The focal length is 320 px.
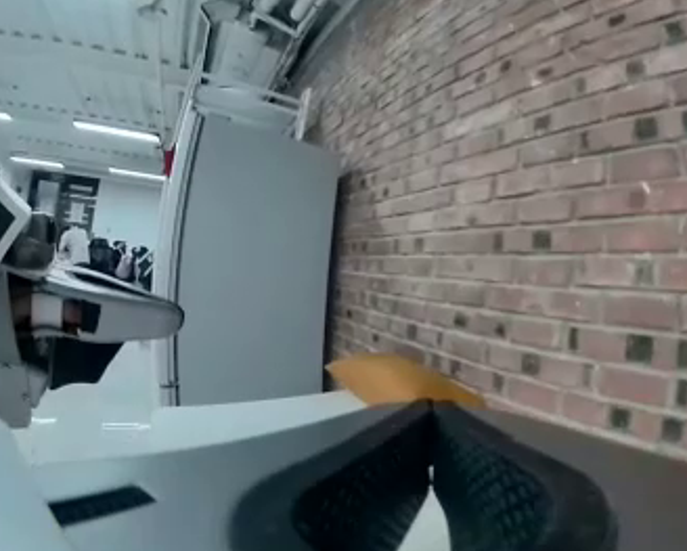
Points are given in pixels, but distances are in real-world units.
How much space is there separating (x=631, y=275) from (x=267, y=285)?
99.3 cm

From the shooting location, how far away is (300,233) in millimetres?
1115

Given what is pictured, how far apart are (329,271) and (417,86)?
30.89 inches

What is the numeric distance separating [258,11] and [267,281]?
1793mm

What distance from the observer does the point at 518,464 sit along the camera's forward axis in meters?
0.064

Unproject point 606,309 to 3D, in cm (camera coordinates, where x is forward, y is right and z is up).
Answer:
(38.4, 40.4, -6.4)

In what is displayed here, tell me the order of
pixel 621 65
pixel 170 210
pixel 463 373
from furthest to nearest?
pixel 170 210
pixel 463 373
pixel 621 65

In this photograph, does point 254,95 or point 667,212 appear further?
point 254,95

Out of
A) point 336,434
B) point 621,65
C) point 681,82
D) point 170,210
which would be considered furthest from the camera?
point 170,210

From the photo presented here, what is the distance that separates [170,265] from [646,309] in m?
1.135

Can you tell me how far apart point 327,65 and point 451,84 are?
1248 mm

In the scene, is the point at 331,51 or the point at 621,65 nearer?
the point at 621,65

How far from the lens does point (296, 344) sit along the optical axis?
1137 millimetres

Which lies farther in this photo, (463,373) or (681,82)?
(463,373)

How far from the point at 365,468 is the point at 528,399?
0.574m

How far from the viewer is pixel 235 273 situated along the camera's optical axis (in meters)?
1.023

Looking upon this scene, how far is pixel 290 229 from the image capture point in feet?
3.596

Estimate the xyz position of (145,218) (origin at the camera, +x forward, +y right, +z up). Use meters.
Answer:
(5.450, -3.531, 0.911)

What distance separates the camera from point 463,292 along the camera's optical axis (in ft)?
2.202

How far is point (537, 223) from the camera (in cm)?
50.4

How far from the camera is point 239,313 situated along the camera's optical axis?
3.409ft

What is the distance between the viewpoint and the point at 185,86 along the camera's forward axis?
3.078 m

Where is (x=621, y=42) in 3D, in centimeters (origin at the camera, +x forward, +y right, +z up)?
(32.6, 46.4, 41.9)
